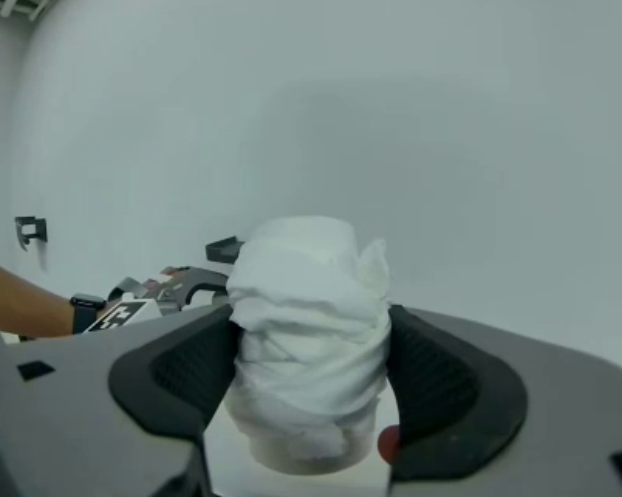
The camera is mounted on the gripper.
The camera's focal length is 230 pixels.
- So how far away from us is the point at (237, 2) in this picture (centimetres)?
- 30.2 cm
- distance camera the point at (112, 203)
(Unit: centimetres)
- 48.6 cm
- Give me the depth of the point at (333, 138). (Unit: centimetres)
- 33.5 cm
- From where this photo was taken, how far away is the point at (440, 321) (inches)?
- 3.1 in
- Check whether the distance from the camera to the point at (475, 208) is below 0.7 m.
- yes
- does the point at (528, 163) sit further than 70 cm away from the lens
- no
